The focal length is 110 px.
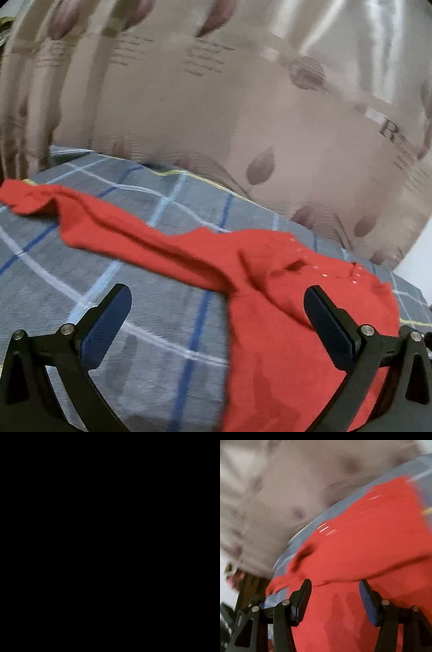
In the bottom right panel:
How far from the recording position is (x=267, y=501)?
0.385 m

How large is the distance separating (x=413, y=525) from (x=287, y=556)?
550 millimetres

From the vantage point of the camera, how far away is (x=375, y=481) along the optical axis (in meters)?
0.253

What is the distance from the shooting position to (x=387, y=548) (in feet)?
0.420

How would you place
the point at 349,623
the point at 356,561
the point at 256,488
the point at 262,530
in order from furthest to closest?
1. the point at 262,530
2. the point at 256,488
3. the point at 356,561
4. the point at 349,623

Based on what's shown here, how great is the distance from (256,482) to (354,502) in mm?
381

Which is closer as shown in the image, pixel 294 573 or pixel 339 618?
pixel 339 618

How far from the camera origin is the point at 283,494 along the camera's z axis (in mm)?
360

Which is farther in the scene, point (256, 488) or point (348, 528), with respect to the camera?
point (256, 488)

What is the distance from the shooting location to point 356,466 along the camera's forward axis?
236mm

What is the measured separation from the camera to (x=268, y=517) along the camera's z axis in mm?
453

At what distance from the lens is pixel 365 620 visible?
0.103 metres

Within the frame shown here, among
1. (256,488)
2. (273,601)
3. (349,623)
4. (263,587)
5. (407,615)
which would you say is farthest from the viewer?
(263,587)

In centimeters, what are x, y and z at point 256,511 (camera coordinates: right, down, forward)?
(-33.3, -16.6, 41.7)

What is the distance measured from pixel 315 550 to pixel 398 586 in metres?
0.250

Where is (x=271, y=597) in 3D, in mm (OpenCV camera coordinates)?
(-299, 267, 482)

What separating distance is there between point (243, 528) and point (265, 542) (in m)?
0.169

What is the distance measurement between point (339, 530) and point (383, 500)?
0.419 ft

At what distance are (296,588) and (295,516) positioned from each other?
30.2cm

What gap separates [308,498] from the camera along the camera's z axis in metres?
0.367

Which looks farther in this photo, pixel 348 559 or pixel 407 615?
pixel 348 559

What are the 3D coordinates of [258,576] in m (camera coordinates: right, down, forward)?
(-0.748, 0.310, 0.985)

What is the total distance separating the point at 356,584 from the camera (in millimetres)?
146
